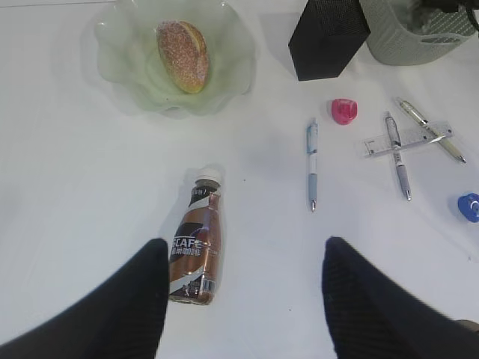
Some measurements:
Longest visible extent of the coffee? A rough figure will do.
approximately 6in
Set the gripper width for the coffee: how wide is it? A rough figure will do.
approximately 2in
